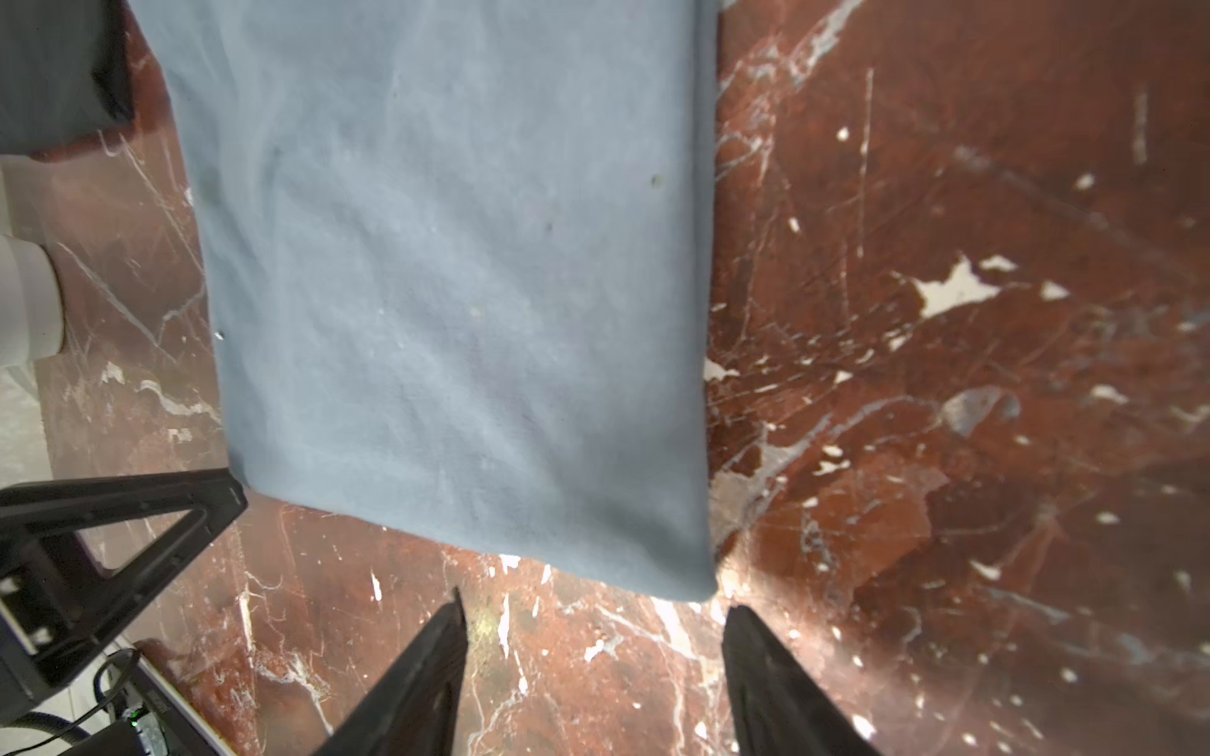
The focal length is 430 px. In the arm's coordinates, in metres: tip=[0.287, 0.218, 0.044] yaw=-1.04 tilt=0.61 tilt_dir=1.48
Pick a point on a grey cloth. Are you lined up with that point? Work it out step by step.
Grey cloth: pixel (451, 166)
Going straight down, the gripper lands at: (629, 569)
Offset right in the picture ≈ -0.050 m
Offset up in the picture ≈ 0.101 m
Picture right, in the arm's axes = (cos(yaw), sin(yaw)) = (cos(-1.04), sin(-1.04)) = (0.506, -0.862)
Picture up, in the arm's axes = (-sin(yaw), cos(yaw)) = (0.862, 0.506)
Move = offset right × picture right + offset up × picture up = -0.050 × (0.506, -0.862) + 0.101 × (0.862, 0.506) = (0.062, 0.094) m
Goal = tip + move = (0.287, 0.218) + (0.062, 0.094) = (0.349, 0.312) m
Distance to move = √(0.062² + 0.094²) = 0.113 m
Lined up (within 0.02 m)? 0.113 ≥ 0.02, so no
